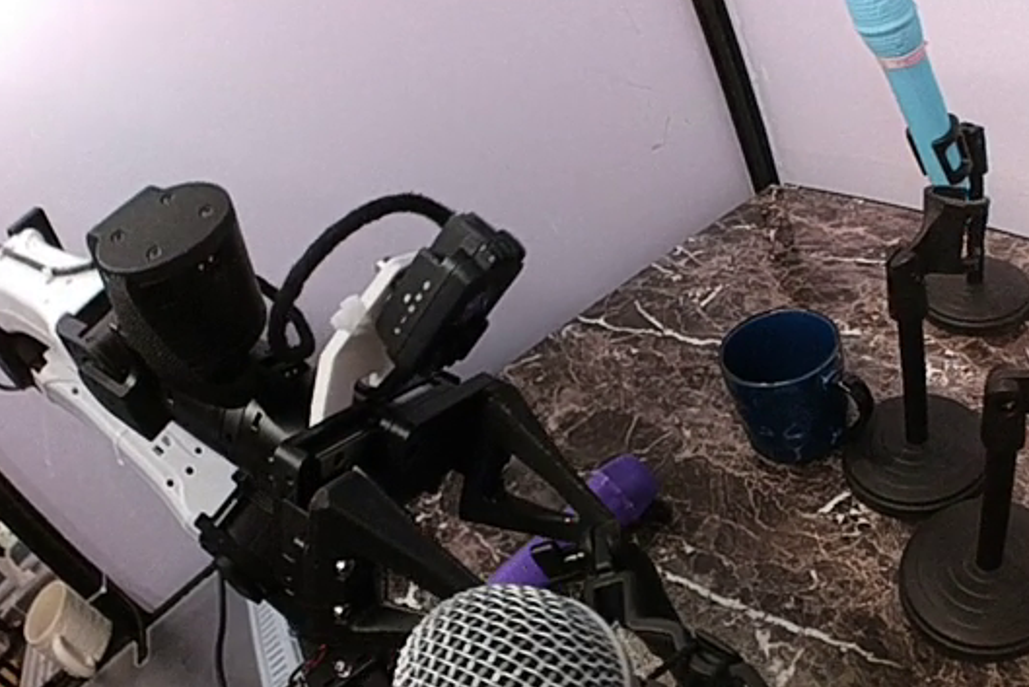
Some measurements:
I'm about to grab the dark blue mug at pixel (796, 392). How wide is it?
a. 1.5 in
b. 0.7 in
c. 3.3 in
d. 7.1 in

c

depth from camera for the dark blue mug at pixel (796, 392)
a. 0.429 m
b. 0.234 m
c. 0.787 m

a

